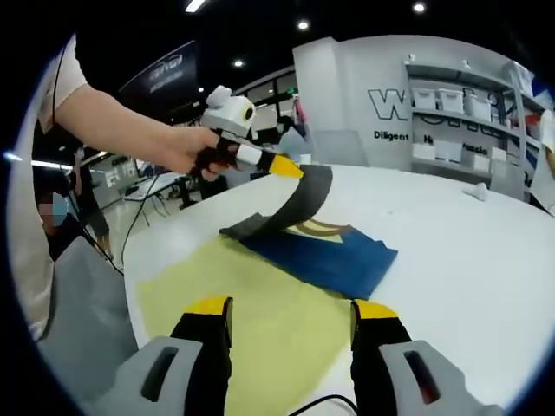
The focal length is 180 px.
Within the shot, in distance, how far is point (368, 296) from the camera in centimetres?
21.6

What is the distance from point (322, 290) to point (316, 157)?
114.2 cm

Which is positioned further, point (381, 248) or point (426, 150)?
point (426, 150)

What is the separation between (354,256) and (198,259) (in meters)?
0.32

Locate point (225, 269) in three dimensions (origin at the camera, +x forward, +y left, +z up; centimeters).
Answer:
(32.4, 11.8, -9.8)

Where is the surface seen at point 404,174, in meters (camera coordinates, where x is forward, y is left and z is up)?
(0.782, -0.595, 0.216)

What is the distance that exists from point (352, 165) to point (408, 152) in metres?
1.43

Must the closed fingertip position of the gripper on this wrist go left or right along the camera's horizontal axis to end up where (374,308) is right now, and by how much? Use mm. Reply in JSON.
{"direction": "right", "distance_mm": 37}

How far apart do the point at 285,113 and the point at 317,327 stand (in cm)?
412.5

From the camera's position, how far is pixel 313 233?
1.305 ft

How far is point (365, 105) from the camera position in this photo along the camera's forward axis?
82.79 inches

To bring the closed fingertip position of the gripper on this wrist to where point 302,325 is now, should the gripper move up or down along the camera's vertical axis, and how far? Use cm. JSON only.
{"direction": "down", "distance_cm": 8.1}

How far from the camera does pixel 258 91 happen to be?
12.131ft

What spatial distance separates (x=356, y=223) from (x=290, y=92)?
3932 mm

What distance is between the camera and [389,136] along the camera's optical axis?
82.20 inches

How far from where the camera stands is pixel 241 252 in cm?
36.9

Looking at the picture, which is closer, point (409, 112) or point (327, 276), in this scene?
point (327, 276)

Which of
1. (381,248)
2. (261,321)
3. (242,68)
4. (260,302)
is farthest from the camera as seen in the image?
(242,68)

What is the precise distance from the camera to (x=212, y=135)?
0.23m

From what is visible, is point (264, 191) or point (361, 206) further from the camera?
point (264, 191)

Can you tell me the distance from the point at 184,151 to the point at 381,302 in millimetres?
361

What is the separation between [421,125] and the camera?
1.72 metres

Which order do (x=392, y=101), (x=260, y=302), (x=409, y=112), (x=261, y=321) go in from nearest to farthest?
1. (x=261, y=321)
2. (x=260, y=302)
3. (x=409, y=112)
4. (x=392, y=101)

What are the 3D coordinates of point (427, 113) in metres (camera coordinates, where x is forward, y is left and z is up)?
(1.233, -1.415, 1.057)

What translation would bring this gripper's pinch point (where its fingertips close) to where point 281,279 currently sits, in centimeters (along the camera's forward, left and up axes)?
(15.9, 2.1, -4.6)

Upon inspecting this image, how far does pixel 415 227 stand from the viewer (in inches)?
14.15

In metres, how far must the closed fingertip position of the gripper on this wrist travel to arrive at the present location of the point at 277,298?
0.14
